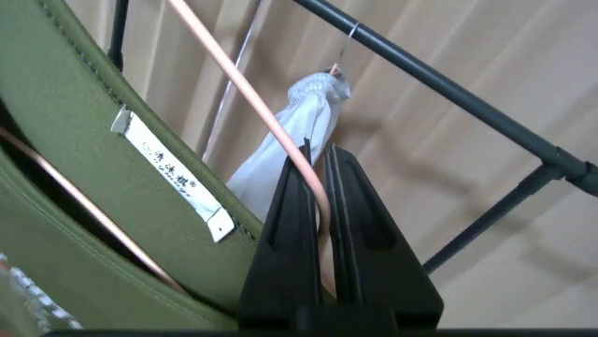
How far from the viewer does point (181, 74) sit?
0.764 meters

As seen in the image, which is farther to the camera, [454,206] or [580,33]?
[454,206]

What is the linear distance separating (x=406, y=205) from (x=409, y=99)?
0.289 meters

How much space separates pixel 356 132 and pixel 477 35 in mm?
307

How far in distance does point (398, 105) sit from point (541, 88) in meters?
0.263

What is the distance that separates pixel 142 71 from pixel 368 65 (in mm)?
610

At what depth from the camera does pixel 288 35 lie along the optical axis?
654 millimetres

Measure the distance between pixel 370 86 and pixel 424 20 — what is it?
160 millimetres

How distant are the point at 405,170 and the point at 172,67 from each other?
64.3 cm

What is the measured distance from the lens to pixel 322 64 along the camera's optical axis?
67.8 cm

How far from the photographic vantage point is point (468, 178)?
0.724m

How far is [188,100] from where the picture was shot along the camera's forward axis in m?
0.806

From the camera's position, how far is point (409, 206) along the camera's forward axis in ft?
2.650

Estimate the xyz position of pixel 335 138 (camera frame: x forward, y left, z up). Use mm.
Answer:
(764, -94, 81)

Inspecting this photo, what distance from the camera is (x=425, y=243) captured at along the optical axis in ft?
2.864

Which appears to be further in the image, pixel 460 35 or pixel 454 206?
pixel 454 206

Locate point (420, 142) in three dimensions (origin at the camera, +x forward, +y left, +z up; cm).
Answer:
(70.9, -28.6, 6.5)

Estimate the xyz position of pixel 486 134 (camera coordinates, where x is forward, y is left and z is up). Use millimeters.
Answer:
(659, -410, 79)

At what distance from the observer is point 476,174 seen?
714 mm

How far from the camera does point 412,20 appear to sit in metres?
0.572
